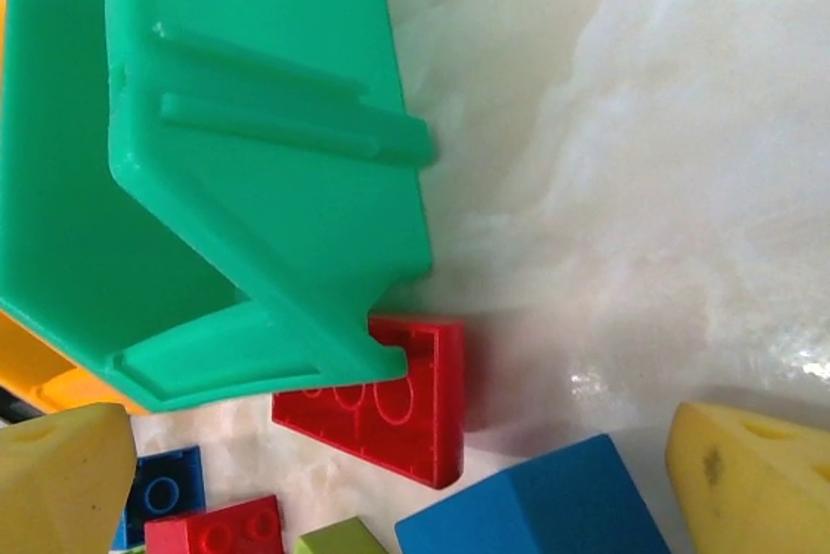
To close the gap between the blue brick at (547, 517) and the upturned red brick at (414, 407) by moving only the upturned red brick at (414, 407), which way should the arm slide it in the image, left or right?
(1) left (2) right
=> (2) right
If every pixel's x were replaced by width minus x, which side would the blue brick at (547, 517) land on, left or right?
(1) right (2) left
=> (2) left
